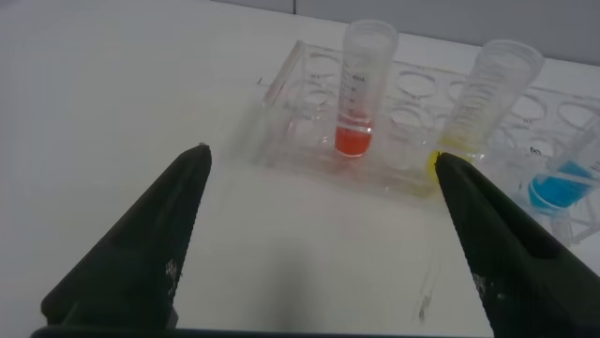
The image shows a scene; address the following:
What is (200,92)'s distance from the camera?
13.10 inches

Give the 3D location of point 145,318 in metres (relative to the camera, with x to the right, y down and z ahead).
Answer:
(-0.035, 0.034, 0.070)

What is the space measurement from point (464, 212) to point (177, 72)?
0.35 m

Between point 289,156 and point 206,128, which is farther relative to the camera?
point 206,128

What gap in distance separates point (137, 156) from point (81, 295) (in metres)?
0.24

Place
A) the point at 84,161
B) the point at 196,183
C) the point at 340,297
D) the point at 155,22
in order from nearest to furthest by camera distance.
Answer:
the point at 196,183 → the point at 340,297 → the point at 84,161 → the point at 155,22

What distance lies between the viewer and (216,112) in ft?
1.03

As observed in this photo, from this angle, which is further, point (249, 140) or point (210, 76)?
point (210, 76)

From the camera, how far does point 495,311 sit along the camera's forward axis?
0.08 metres

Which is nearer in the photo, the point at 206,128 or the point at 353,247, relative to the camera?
the point at 353,247

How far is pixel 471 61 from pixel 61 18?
0.56 meters

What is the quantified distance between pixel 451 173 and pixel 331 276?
0.13m

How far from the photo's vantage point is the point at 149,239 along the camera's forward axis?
0.08m

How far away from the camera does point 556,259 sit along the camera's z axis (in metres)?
0.07

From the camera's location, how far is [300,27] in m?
0.41

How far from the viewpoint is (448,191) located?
0.11 m

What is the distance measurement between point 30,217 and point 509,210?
315 millimetres

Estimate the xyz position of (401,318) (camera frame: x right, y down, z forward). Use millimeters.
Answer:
(67, 94, 195)

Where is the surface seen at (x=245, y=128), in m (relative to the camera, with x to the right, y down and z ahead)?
(-0.052, -0.043, 0.300)

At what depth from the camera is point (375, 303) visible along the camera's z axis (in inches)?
7.93

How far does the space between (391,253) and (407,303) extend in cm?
3.5

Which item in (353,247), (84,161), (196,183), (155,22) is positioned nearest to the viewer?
(196,183)

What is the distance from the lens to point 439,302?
20.1 centimetres
